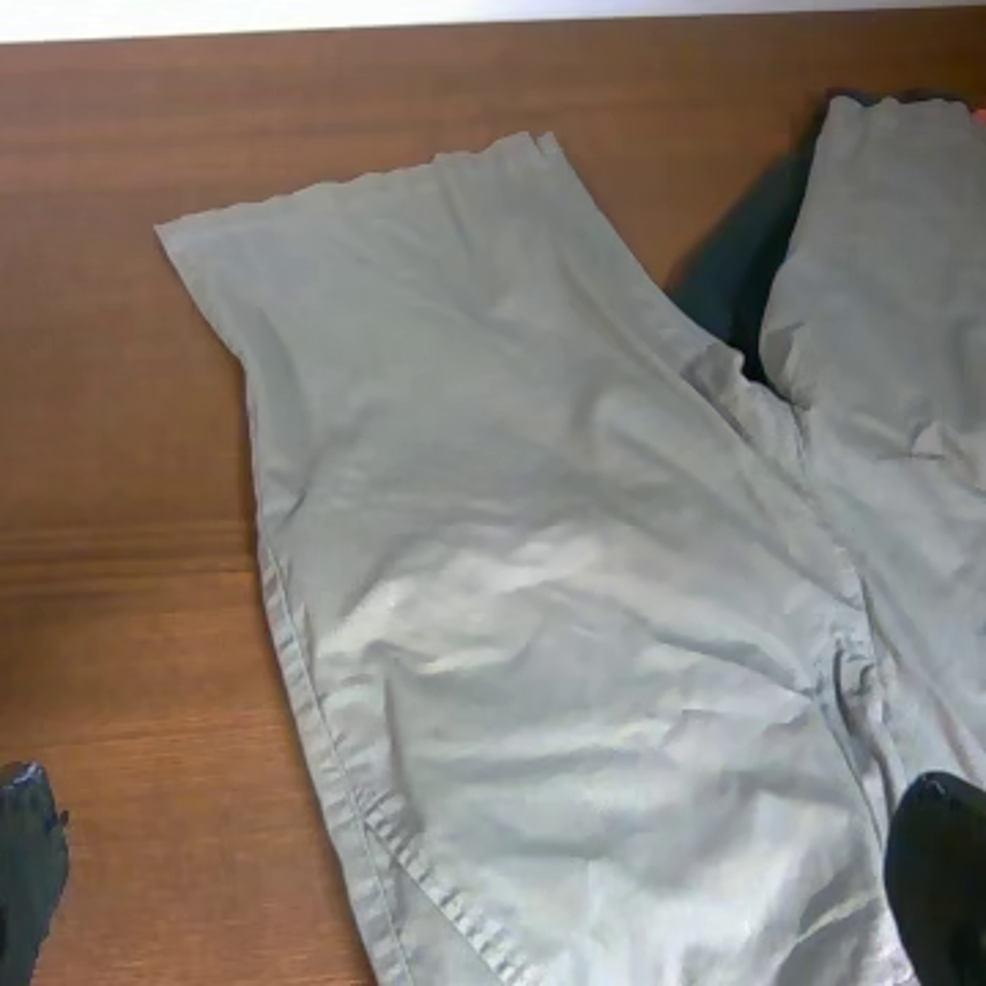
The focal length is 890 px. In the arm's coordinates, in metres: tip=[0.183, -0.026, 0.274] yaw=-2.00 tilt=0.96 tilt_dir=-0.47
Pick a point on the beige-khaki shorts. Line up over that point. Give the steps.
Beige-khaki shorts: pixel (705, 573)
Going straight down, the gripper lands at: (441, 951)
Offset right in the picture ≈ 0.113 m
Offset up in the picture ≈ 0.151 m
Picture right, in the arm's axes = (cos(yaw), sin(yaw)) = (cos(-2.00), sin(-2.00)) = (-0.416, -0.909)
Picture up, in the arm's axes = (-sin(yaw), cos(yaw)) = (0.909, -0.416)
Move = offset right × picture right + offset up × picture up = 0.113 × (-0.416, -0.909) + 0.151 × (0.909, -0.416) = (0.090, -0.166) m
Goal = tip + move = (0.183, -0.026) + (0.090, -0.166) = (0.273, -0.192) m
Distance to move = √(0.090² + (-0.166)²) = 0.189 m
Lined up before the move (within 0.02 m)? 0.189 ≥ 0.02, so no
